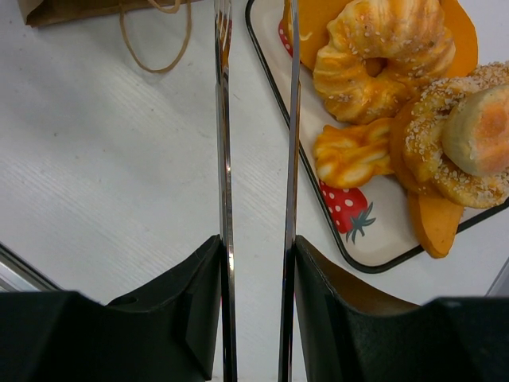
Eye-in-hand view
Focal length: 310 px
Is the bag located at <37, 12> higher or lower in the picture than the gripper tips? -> The bag located at <37, 12> is higher in the picture.
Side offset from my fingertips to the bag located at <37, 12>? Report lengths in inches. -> 9.0 in left to line up with the bag located at <37, 12>.
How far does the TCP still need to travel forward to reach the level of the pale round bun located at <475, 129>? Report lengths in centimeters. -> Roughly 8.2 cm.
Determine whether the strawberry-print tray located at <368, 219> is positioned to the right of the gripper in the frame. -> Yep
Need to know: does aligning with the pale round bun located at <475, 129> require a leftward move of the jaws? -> Nope
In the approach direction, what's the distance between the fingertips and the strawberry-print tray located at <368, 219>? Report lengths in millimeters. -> Looks like 134 mm.
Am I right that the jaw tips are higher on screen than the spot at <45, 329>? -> Yep.
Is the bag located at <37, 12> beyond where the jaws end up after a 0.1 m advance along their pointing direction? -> Yep
